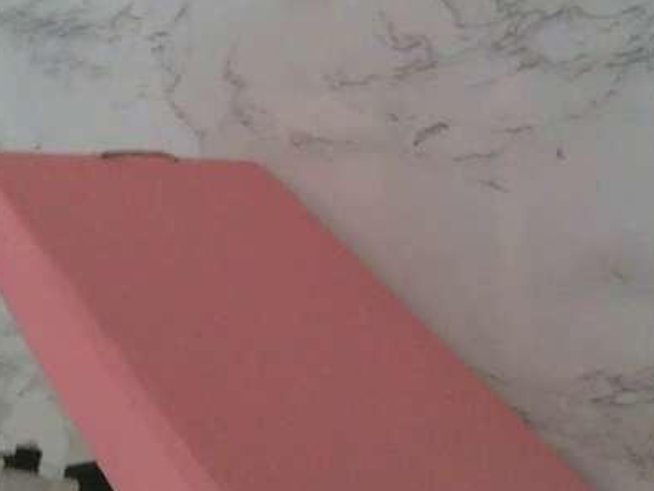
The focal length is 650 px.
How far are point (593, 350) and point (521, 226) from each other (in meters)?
0.049

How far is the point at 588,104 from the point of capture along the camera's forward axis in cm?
23.7

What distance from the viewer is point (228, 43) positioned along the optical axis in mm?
312

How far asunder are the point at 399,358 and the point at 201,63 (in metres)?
0.183

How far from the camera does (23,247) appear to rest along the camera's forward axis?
17.1cm

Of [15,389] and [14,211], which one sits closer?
[14,211]

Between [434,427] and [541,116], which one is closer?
[434,427]

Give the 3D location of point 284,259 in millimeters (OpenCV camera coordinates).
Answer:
(-16, 5, 233)

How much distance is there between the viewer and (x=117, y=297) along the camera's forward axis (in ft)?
0.555

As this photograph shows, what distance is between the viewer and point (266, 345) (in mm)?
186

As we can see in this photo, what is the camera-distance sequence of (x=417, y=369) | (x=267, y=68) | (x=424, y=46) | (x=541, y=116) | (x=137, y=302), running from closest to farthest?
(x=137, y=302), (x=417, y=369), (x=541, y=116), (x=424, y=46), (x=267, y=68)

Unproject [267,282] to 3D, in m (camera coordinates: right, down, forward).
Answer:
(-0.020, 0.012, 0.214)

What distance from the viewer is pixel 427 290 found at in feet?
0.845

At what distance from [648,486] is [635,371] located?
38 millimetres

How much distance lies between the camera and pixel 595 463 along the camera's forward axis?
0.741ft

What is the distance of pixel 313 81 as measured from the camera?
28.9 centimetres

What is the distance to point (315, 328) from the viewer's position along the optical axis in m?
0.206

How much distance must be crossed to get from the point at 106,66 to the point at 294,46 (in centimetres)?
12.0

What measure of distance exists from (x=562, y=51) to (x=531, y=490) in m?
0.150

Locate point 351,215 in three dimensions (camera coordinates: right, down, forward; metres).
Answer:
(0.010, -0.012, 0.275)

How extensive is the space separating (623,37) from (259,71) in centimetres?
14.7

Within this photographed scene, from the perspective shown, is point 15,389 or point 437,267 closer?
point 437,267

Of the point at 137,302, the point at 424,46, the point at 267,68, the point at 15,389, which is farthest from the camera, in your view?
the point at 15,389
